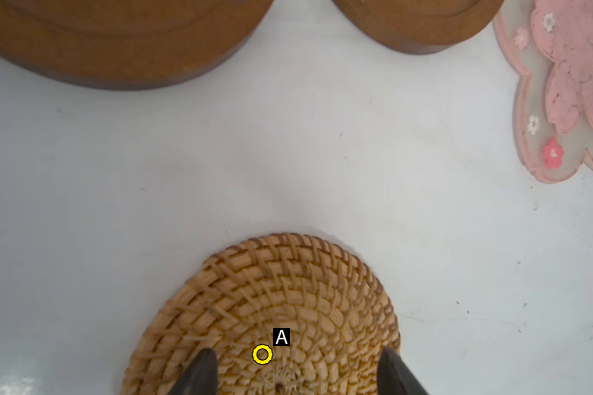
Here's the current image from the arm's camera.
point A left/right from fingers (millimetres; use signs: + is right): -12
